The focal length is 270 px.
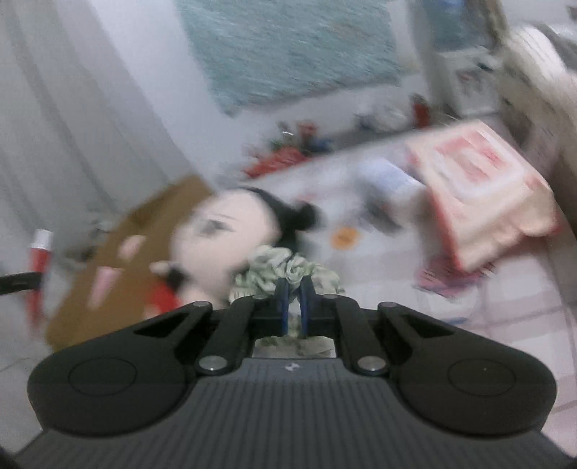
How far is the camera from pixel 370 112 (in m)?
1.47

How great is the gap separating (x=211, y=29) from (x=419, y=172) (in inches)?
69.15

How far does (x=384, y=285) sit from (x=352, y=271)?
0.132ft

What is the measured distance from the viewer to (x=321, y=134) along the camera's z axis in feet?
5.52

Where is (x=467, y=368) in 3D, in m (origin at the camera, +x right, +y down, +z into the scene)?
(0.041, 0.034, 0.046)

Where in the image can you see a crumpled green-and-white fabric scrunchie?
(278, 267)

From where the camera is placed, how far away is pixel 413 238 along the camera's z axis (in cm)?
25.4

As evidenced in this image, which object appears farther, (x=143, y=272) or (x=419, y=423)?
(x=143, y=272)

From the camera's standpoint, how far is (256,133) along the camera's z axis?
177.7 centimetres

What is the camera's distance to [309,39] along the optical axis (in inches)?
50.23

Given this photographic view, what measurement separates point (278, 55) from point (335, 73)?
358 mm

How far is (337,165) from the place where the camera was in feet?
1.44

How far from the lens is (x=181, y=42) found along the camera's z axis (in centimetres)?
137.5

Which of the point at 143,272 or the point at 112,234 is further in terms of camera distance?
the point at 112,234

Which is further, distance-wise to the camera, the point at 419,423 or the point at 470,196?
the point at 470,196

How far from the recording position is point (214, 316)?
0.09 m

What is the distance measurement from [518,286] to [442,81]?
1.44m

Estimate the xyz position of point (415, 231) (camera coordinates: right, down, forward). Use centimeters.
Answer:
(12.9, 0.7, 25.8)
